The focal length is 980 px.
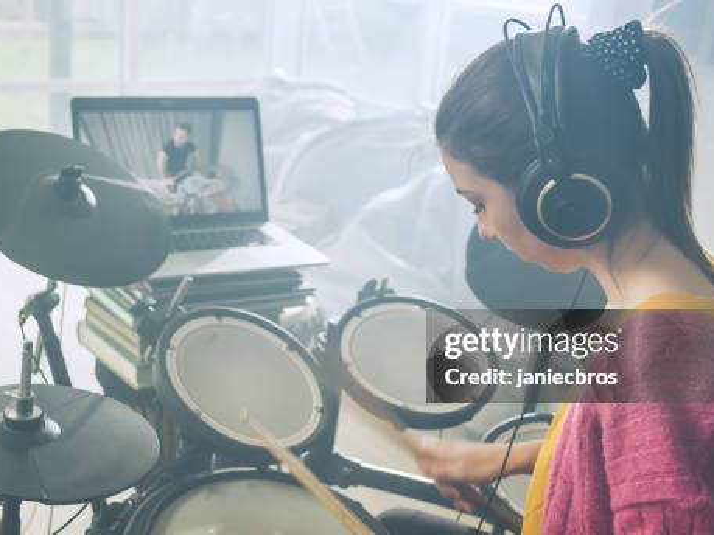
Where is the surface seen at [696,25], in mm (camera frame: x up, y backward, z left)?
(509, -2075, -714)

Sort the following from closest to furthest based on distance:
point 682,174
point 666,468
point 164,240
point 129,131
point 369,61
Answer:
point 666,468 < point 682,174 < point 164,240 < point 129,131 < point 369,61

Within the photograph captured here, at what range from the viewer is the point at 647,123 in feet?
2.91

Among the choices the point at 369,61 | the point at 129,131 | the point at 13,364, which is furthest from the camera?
the point at 369,61

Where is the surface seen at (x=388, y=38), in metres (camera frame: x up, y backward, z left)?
(0.78, -3.33, -0.11)

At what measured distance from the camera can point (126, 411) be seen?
1263mm

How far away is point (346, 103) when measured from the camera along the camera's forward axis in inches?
130

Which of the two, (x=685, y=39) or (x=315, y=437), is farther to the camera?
(x=685, y=39)

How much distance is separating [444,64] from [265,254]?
4.41 feet

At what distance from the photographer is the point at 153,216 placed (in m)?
1.41

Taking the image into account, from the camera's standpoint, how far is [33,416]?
1.18 metres

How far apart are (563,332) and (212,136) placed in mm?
901

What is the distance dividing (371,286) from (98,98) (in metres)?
0.70

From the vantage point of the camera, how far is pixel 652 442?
0.71 m

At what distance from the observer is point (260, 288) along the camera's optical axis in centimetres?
187

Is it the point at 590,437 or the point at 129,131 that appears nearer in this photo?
the point at 590,437

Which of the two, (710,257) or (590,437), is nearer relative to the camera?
(590,437)

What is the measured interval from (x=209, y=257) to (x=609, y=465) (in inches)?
48.9

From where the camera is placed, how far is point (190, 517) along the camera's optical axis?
109 cm

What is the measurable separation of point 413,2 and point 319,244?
867 millimetres

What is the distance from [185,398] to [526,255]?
0.49 metres

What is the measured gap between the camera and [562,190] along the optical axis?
84 cm

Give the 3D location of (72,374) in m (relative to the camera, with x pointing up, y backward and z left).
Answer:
(-0.27, -2.47, 0.72)
